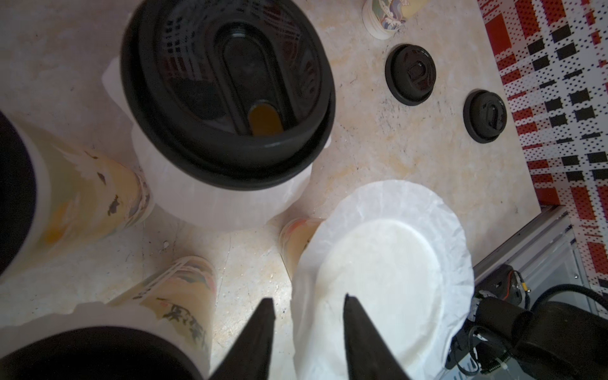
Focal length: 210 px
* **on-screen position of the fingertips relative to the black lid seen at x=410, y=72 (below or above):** below
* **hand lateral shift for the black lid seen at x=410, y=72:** right: 6.2in
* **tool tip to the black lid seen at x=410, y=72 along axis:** 12.0in
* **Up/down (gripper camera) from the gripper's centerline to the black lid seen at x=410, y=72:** up
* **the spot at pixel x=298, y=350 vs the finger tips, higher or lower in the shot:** lower
